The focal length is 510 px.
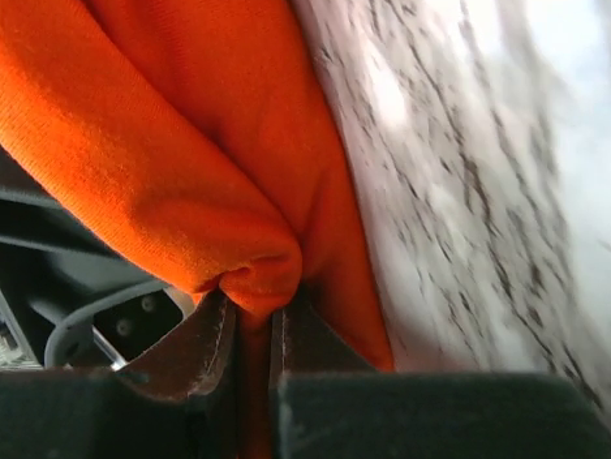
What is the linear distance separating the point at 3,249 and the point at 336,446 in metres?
0.16

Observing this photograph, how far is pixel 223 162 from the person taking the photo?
0.11 meters

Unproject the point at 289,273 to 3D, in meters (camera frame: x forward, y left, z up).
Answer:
(0.114, 0.004, -0.010)

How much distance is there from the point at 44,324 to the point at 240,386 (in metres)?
0.11

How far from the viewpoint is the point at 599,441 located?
0.03 m

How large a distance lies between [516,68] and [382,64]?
0.094 ft

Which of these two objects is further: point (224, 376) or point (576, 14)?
point (224, 376)

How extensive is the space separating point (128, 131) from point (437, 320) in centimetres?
6.9

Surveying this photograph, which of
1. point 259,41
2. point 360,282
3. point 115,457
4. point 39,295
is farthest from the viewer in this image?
point 39,295

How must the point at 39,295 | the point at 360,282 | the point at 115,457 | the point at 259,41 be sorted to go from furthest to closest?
the point at 39,295, the point at 360,282, the point at 259,41, the point at 115,457

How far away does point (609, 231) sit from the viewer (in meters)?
0.05

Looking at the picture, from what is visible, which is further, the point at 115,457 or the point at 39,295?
the point at 39,295

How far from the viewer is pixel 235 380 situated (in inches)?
3.84

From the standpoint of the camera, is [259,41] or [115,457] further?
[259,41]

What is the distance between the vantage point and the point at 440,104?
0.218 feet

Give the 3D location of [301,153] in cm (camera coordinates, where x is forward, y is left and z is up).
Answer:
(10.9, 0.1, 1.6)

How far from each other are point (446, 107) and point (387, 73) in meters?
0.01

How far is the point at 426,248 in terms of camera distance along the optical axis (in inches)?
3.47

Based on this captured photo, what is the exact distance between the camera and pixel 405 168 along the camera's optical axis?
8.4 cm

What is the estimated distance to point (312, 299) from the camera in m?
0.13

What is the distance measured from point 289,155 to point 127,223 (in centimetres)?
3.6

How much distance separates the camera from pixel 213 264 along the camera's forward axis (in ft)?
0.35

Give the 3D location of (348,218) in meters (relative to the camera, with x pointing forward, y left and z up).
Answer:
(0.116, -0.010, 0.003)
